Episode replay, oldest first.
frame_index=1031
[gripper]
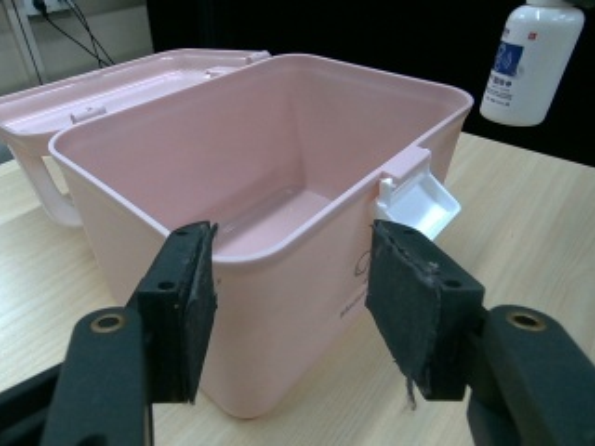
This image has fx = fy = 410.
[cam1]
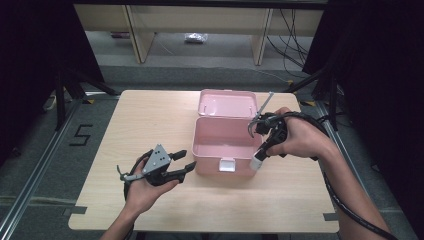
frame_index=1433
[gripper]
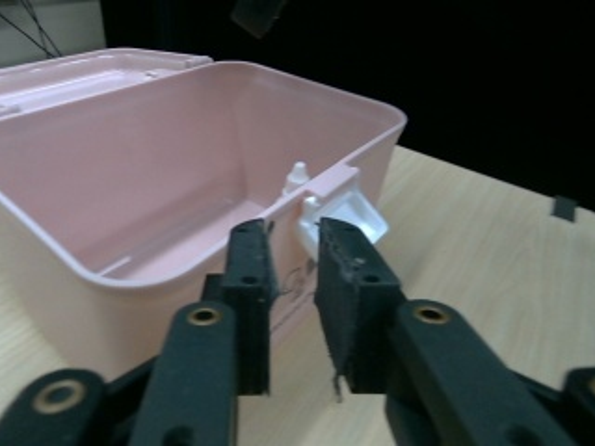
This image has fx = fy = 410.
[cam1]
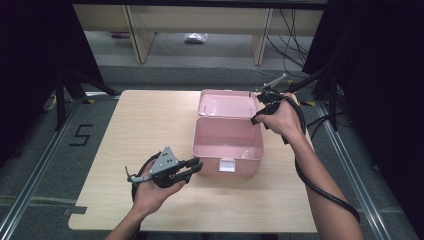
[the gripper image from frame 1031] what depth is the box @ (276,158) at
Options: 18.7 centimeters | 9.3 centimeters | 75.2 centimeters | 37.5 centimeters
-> 37.5 centimeters
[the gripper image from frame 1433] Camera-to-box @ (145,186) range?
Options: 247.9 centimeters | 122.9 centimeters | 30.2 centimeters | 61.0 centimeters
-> 30.2 centimeters
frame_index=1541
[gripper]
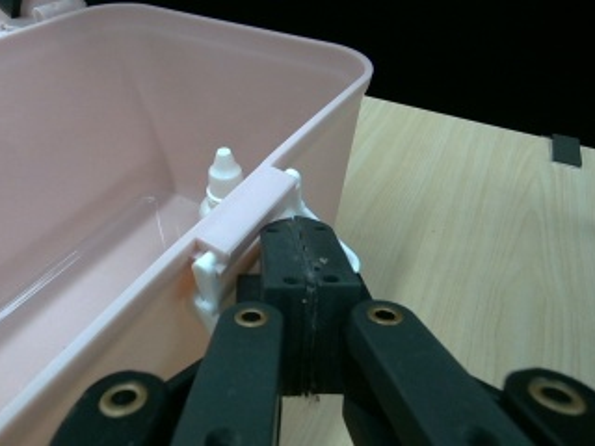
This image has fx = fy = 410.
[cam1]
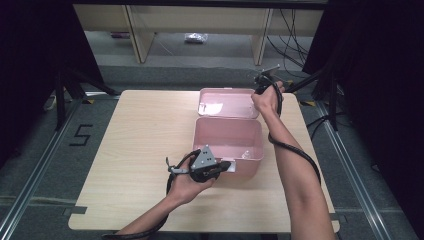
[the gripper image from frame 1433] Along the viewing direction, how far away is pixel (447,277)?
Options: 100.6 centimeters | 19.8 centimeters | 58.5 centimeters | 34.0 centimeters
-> 34.0 centimeters
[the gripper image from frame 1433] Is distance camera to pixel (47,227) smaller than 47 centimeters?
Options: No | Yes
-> Yes
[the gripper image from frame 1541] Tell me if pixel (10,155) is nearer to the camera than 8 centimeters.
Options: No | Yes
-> No
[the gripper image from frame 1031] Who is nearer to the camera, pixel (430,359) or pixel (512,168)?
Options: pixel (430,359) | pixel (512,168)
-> pixel (430,359)
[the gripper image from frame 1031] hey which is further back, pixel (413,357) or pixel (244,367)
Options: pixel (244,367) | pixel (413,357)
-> pixel (244,367)
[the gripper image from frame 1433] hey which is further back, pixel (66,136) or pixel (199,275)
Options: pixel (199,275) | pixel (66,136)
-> pixel (66,136)
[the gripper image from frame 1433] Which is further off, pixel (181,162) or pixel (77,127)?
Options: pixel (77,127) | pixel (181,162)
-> pixel (181,162)
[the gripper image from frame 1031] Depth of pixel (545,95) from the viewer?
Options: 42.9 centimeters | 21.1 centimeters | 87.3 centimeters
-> 21.1 centimeters
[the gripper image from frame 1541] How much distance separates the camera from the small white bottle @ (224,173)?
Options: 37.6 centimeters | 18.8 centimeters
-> 18.8 centimeters
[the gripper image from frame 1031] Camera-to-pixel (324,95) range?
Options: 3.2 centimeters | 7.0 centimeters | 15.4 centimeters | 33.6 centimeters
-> 33.6 centimeters
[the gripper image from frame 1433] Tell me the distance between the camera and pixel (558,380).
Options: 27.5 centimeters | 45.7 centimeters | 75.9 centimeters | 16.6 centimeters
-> 27.5 centimeters
